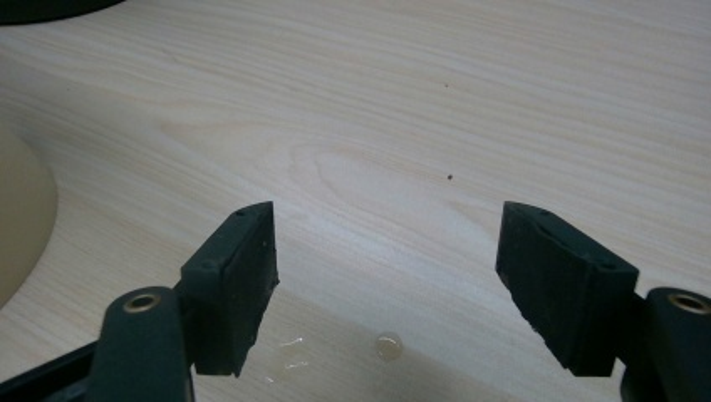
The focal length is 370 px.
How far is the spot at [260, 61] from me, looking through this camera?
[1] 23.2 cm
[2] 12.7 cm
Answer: [1] 23.2 cm
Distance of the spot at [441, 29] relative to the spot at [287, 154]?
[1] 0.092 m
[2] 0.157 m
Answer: [2] 0.157 m
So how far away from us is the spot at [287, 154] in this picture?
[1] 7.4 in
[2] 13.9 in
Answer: [1] 7.4 in
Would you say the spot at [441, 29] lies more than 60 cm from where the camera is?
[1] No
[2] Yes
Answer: [1] No
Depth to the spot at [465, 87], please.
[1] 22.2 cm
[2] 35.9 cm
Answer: [1] 22.2 cm
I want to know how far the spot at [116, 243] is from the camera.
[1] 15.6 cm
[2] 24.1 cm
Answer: [1] 15.6 cm
